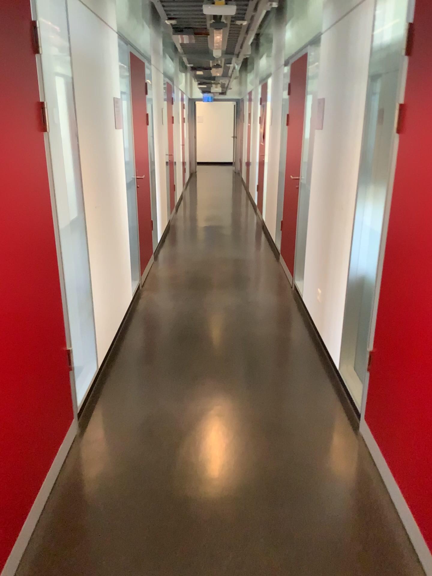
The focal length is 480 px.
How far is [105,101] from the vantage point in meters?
3.16

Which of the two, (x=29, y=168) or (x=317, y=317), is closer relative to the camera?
(x=29, y=168)

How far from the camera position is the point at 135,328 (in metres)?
3.80

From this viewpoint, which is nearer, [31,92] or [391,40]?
[31,92]

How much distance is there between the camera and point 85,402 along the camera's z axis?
267 centimetres

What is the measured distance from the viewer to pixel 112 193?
337 centimetres

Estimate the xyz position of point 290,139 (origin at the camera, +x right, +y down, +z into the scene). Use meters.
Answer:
(0.74, -1.40, 4.72)

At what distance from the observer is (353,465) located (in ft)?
7.41

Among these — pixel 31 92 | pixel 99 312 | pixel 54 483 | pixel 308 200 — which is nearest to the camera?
pixel 31 92

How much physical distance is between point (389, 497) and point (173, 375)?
1489mm

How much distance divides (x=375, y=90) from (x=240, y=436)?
1908 millimetres

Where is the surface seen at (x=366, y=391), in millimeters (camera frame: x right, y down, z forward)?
(711, 515, 2240)

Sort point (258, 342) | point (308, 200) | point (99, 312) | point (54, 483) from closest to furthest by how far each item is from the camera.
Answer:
point (54, 483)
point (99, 312)
point (258, 342)
point (308, 200)

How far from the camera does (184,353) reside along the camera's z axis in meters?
3.38

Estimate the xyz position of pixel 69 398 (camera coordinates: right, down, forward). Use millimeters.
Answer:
(-731, 586, 2402)

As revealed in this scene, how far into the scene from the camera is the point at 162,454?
7.67 feet

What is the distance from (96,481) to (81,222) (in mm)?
1317

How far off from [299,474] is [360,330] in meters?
0.96

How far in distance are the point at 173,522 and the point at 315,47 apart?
3418 millimetres

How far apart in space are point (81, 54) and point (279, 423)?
7.40 ft

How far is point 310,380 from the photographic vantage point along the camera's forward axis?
3.00m

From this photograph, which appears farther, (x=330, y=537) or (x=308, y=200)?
(x=308, y=200)

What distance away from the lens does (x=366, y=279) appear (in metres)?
2.70
